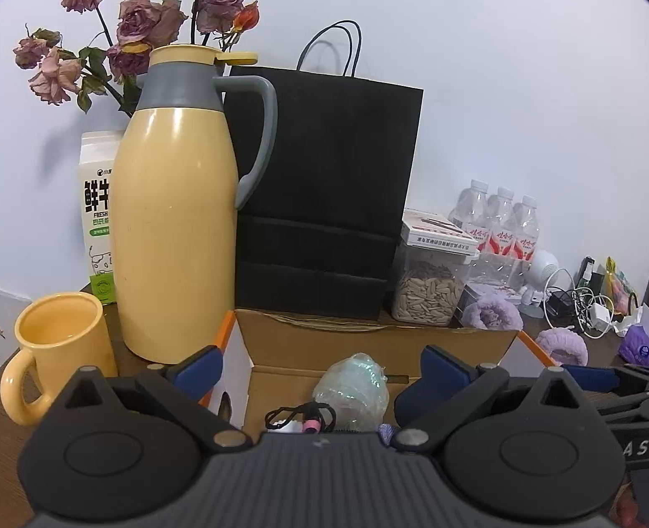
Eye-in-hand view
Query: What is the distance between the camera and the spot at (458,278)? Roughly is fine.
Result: Approx. 42cm.
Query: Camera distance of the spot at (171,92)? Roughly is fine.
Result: Approx. 22cm.
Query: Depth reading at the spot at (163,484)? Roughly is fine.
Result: Approx. 4cm.
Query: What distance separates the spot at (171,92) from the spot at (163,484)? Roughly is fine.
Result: Approx. 29cm.
